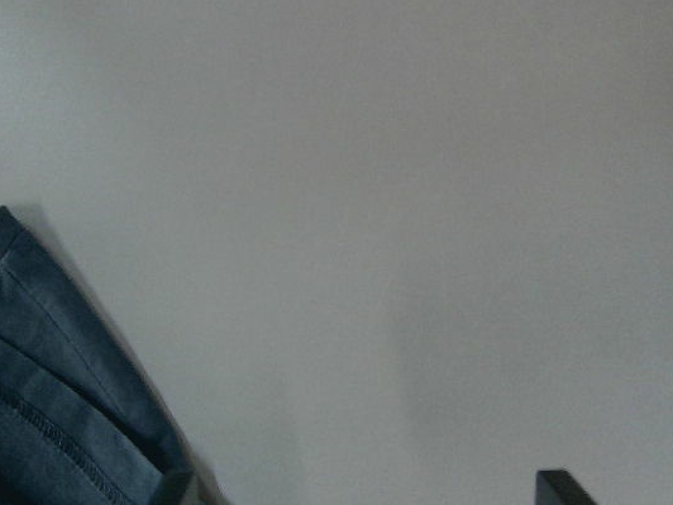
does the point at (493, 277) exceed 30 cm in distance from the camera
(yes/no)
No

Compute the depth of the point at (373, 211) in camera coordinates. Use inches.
~10 in

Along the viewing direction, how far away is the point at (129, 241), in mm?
~274 mm

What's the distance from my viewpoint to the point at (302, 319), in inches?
~10 in

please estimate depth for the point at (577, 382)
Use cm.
~23 cm

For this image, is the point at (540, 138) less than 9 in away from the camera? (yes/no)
No

